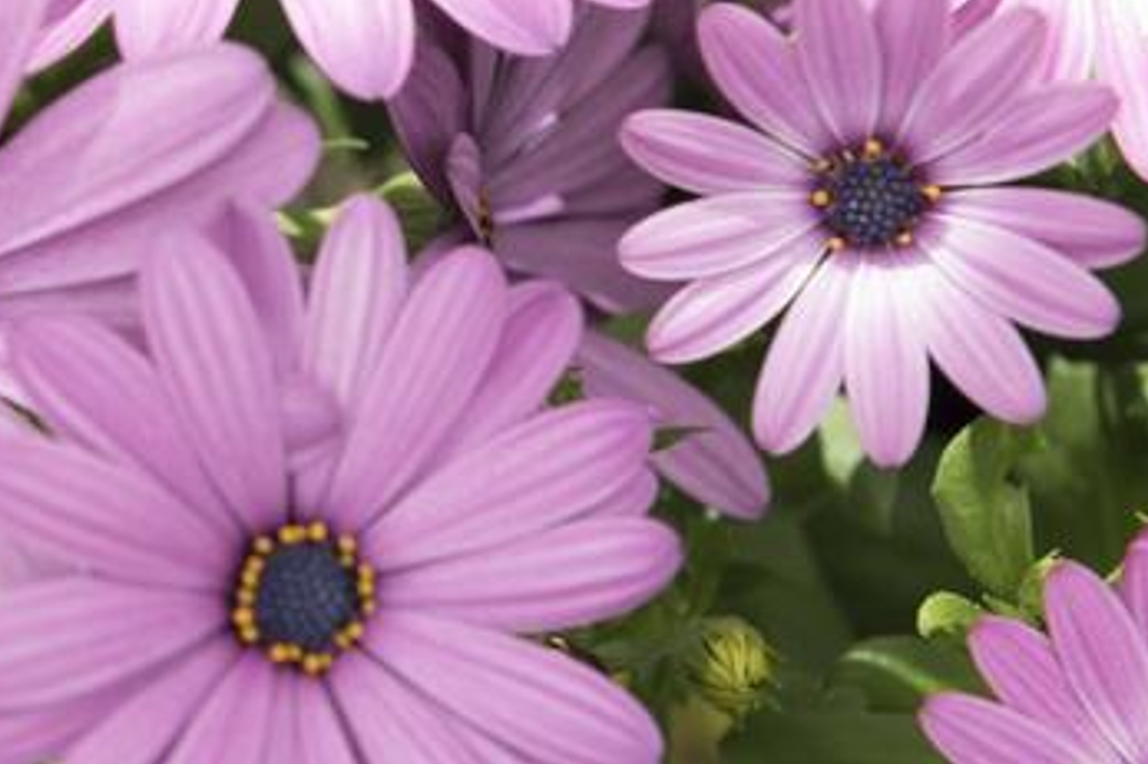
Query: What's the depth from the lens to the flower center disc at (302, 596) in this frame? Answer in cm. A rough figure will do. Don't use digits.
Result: thirty centimetres
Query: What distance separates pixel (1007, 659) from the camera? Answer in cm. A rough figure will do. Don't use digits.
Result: thirty-two centimetres
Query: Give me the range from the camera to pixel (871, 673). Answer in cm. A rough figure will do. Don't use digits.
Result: thirty-seven centimetres
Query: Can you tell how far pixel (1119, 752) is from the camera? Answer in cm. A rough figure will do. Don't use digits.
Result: thirty-three centimetres
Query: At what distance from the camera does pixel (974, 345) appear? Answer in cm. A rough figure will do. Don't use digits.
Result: thirty-three centimetres
